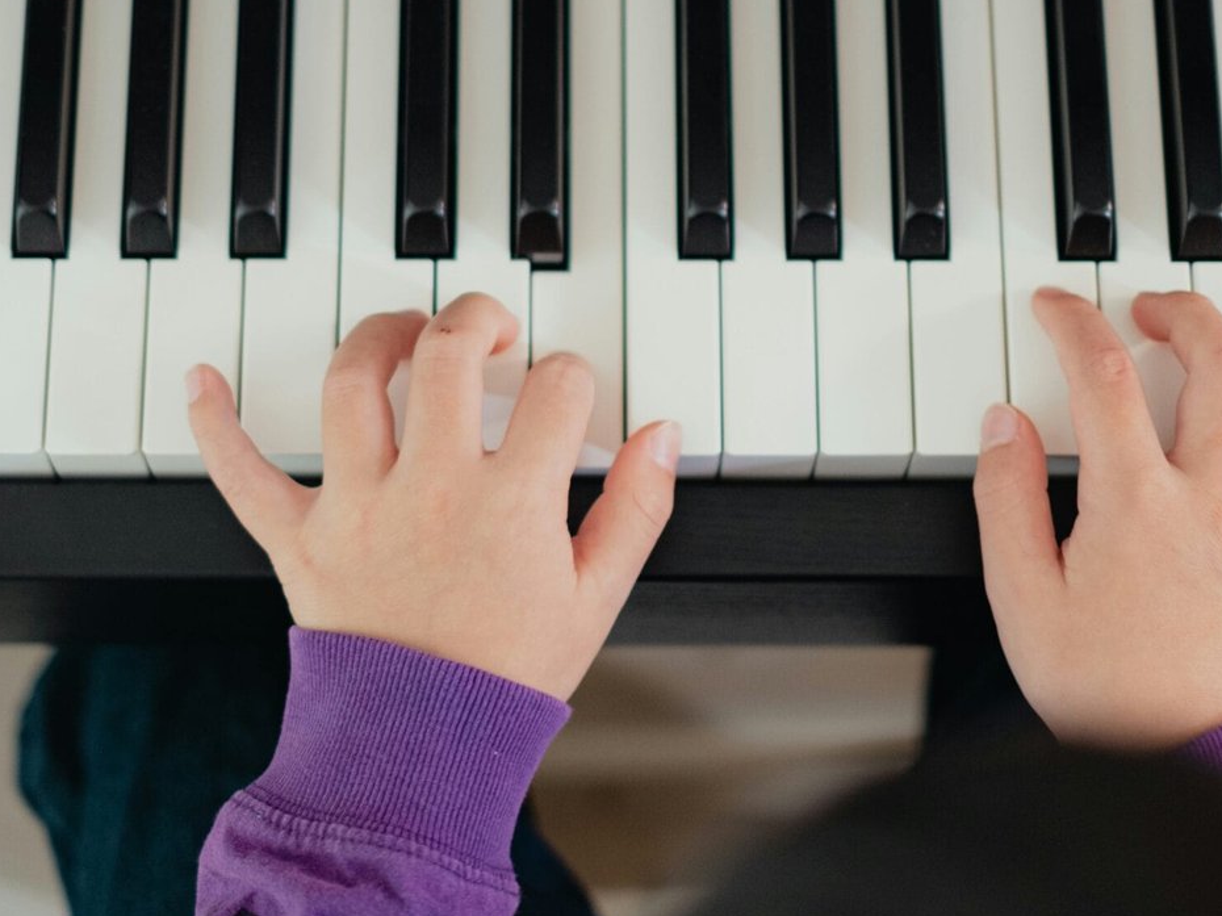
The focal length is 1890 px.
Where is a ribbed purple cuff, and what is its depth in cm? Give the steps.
Position in the image: (407, 743)
Edge pixels: (285, 718), (538, 768)
Apparent size = sqrt((538 - 285)**2 + (768 - 718)**2) = 258 px
True size ~ 6.1 cm
Distance = focal length * true size / apparent size = 1890 * 6.1 / 258 = 44.7 cm
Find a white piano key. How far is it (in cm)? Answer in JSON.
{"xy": [99, 231], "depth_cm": 47.5}
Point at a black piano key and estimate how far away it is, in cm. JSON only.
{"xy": [47, 80], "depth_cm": 47.7}
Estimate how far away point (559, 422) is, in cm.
45.5
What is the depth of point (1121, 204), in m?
0.482
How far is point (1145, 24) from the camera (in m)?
0.492
